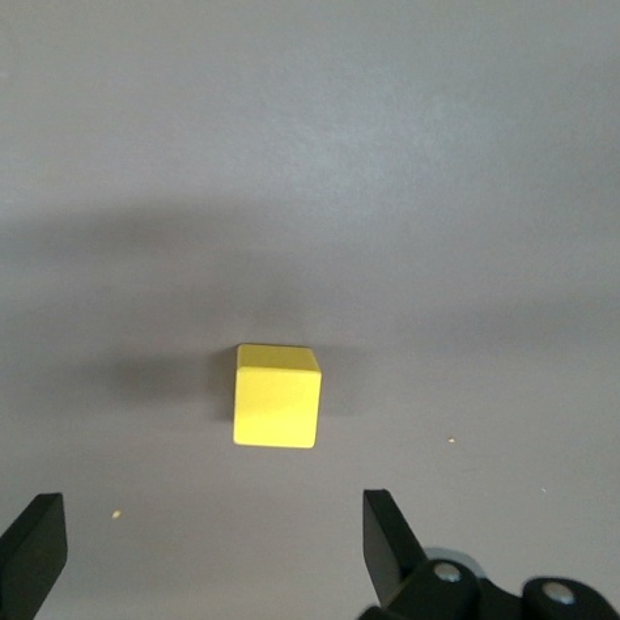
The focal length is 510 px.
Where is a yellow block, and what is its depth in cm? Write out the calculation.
Pixel: (277, 396)
Edge pixels: (274, 446), (280, 345)
Apparent span = √((280 - 274)² + (446 - 345)²) = 101 px
True span ≈ 6.5 cm
Depth = focal length · true span / apparent span = 510 · 6.5 / 101 = 32.8 cm
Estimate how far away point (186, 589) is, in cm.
39.0
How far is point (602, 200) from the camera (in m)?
0.319
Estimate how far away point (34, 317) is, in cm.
33.8
